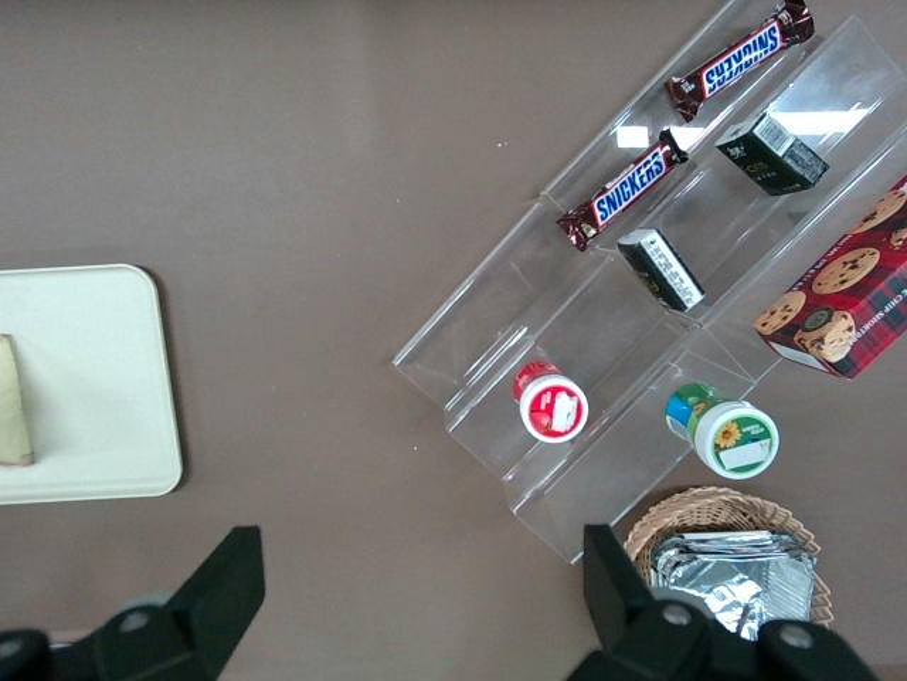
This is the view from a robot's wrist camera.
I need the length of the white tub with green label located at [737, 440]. Approximately 0.086m
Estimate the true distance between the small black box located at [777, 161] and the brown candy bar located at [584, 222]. Approximately 0.152m
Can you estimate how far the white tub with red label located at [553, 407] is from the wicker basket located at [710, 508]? Approximately 0.322m
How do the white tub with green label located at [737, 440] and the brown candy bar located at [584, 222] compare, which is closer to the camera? The white tub with green label
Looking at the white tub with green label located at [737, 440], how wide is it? Approximately 0.047m
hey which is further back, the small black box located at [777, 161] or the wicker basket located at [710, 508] The wicker basket
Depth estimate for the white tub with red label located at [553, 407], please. Approximately 0.399m
